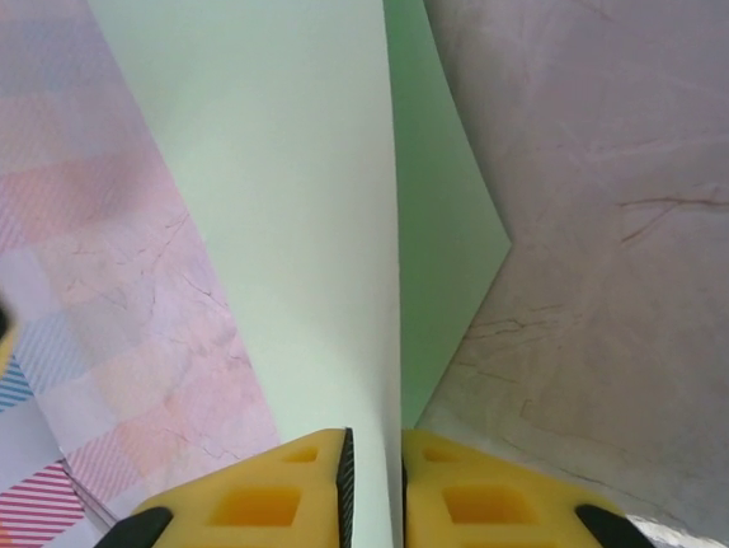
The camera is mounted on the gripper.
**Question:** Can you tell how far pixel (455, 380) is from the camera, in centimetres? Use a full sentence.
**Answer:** From the viewpoint of this photo, pixel (455, 380) is 10.1 cm away.

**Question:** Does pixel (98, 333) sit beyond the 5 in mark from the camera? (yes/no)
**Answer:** yes

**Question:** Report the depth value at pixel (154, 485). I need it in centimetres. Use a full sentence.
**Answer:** Pixel (154, 485) is at a depth of 31.8 cm.

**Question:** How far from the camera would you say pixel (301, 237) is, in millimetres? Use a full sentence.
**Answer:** Along the camera's viewing axis, pixel (301, 237) is 116 mm out.

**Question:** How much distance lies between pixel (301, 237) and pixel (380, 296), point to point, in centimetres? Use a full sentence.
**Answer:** Pixel (301, 237) and pixel (380, 296) are 2.5 cm apart.

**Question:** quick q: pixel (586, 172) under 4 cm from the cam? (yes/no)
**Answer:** no

